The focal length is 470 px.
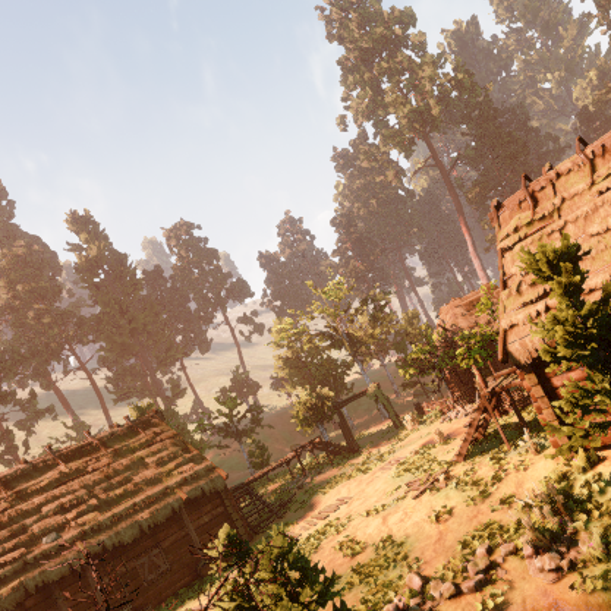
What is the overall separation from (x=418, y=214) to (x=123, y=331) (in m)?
47.4

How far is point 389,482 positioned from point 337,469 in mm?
8240

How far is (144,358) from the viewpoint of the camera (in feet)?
202

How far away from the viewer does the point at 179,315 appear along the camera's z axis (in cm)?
6612

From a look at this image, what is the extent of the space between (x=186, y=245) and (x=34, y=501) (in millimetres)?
51994

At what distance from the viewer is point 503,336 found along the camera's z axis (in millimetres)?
12948

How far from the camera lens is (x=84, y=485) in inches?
833

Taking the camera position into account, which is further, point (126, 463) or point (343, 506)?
point (126, 463)

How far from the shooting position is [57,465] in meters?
22.4

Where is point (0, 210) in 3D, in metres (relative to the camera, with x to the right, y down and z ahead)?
(-38.72, -11.89, 67.47)

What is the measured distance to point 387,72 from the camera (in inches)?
2610

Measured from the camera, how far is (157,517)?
20002 millimetres

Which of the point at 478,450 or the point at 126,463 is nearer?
the point at 478,450

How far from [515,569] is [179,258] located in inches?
2602

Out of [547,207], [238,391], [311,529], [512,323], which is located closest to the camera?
[512,323]

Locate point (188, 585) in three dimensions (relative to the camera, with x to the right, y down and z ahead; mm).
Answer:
(-4866, 11852, 19680)

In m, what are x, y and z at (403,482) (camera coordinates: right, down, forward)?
(4.05, 7.29, 18.34)

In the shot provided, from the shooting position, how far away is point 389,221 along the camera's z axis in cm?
7819

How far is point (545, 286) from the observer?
12.4 m

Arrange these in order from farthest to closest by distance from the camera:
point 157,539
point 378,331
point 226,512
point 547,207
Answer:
point 378,331 > point 226,512 > point 157,539 > point 547,207

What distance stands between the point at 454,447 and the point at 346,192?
63105 millimetres

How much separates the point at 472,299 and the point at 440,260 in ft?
154

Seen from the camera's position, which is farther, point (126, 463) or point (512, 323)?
point (126, 463)
